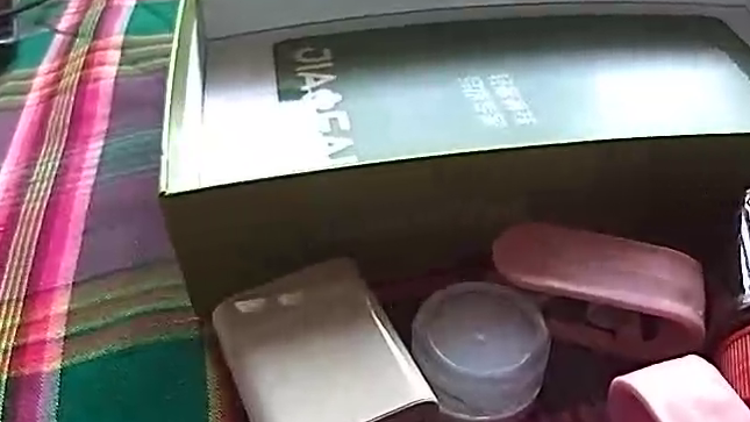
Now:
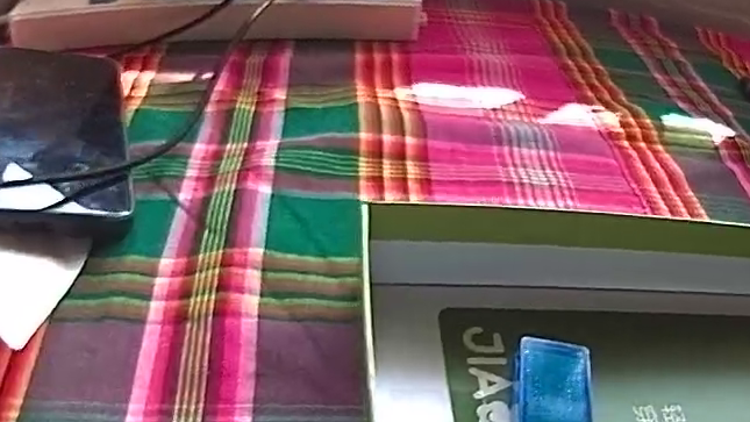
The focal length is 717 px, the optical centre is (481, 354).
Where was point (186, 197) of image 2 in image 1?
[64, 25]
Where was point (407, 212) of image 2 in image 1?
out of view
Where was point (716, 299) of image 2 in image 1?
[555, 8]
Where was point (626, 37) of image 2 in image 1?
out of view
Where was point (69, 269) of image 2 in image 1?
out of view
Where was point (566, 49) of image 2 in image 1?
out of view
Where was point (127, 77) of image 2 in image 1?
out of view
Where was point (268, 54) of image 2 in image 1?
out of view
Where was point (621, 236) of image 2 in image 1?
out of view
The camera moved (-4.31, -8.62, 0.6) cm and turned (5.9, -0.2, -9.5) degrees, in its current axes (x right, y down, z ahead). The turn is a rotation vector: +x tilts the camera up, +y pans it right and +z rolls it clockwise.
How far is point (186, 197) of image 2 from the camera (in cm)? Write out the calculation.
Same point in image 1: (64, 25)
Lens distortion: too large to triangulate
Depth by eye: about 26.8 cm
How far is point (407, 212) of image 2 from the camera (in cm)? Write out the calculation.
Same point in image 1: out of view, so can't triangulate
Depth by eye: about 22.9 cm
